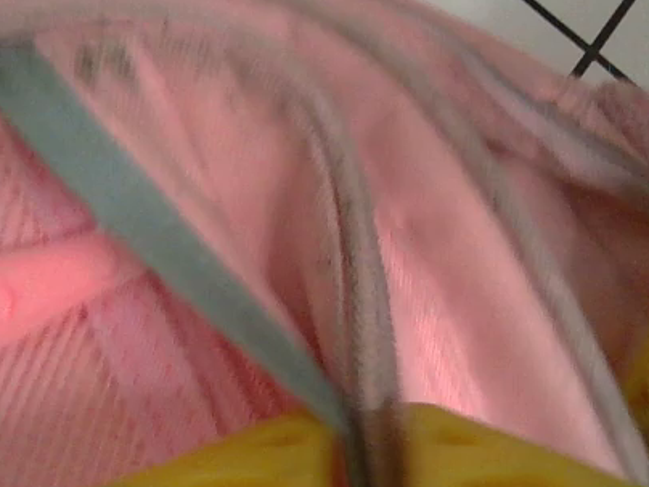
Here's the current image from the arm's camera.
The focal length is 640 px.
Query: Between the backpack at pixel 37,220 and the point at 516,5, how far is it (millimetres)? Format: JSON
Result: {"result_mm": 171}
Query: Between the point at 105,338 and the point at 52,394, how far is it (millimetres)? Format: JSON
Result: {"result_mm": 17}
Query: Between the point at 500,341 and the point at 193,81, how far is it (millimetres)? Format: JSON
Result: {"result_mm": 88}
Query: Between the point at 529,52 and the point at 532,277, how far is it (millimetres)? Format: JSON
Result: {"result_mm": 124}
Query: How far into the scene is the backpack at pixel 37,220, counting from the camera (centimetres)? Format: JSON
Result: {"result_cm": 14.5}
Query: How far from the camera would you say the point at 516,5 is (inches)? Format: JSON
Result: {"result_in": 8.6}
